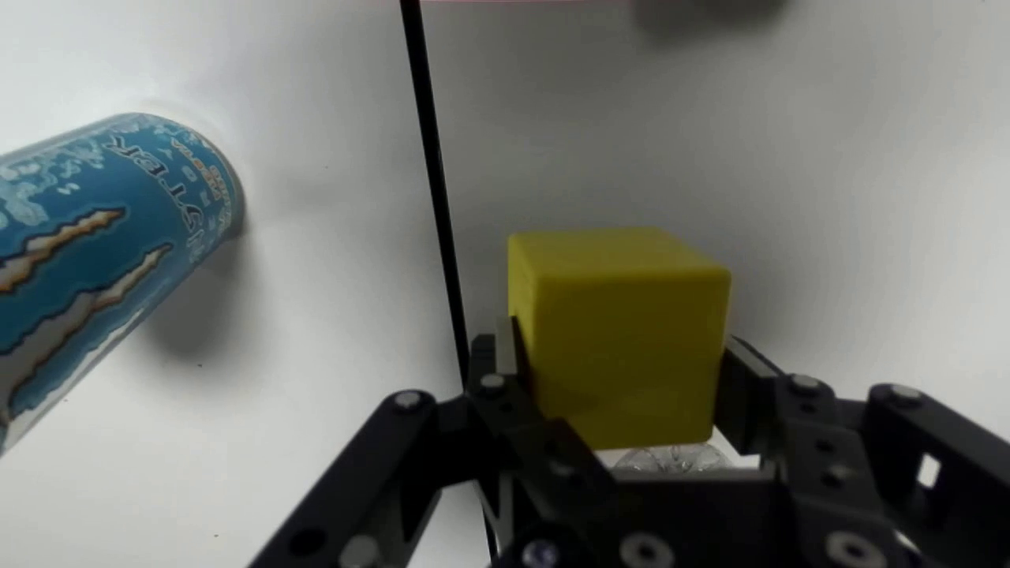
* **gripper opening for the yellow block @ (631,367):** 5.2cm.
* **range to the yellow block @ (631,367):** 14.2cm.
